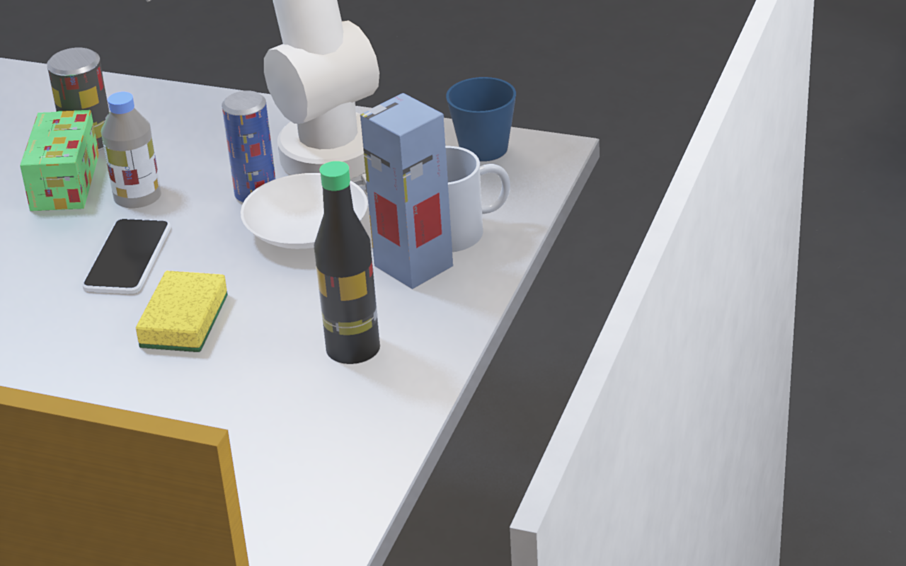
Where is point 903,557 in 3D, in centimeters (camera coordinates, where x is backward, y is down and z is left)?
(-279.4, 39.4, -64.8)

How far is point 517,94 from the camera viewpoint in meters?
3.920

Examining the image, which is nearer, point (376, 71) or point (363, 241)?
point (363, 241)

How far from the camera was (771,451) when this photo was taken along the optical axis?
2506 mm

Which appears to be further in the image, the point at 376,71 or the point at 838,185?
the point at 838,185

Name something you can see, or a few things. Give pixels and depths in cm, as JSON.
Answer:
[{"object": "box", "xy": [407, 189], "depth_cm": 212.9}, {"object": "bowl", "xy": [291, 210], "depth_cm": 234.4}]

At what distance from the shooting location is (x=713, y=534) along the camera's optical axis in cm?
215.6

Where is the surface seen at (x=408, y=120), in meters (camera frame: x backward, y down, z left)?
(-2.110, -0.176, 0.048)

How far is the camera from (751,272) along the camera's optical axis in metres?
2.122

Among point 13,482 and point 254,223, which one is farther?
point 254,223

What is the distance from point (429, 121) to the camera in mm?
2108

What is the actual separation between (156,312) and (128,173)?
26.5cm

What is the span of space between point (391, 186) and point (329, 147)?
0.271m

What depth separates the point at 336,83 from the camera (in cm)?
233.4

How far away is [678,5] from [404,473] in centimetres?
243.7

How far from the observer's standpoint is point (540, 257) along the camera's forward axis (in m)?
2.267

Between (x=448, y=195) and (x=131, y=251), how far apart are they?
0.391 meters

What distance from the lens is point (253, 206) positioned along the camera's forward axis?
2.323 metres
